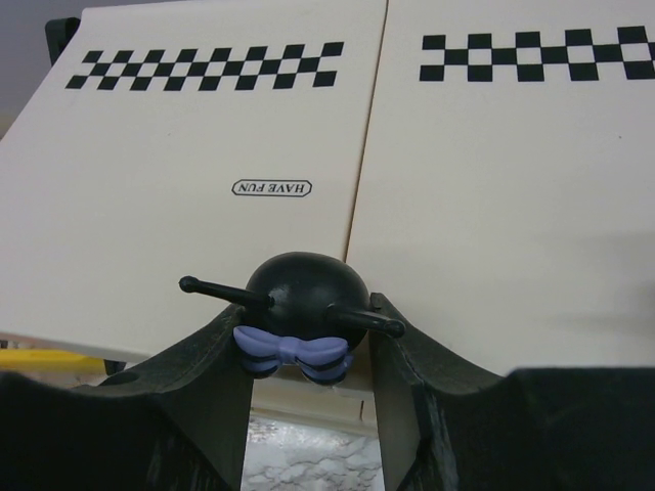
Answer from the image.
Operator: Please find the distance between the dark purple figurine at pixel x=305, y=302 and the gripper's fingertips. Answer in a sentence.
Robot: From the fingertips, the distance to the dark purple figurine at pixel x=305, y=302 comes to 3.4 centimetres.
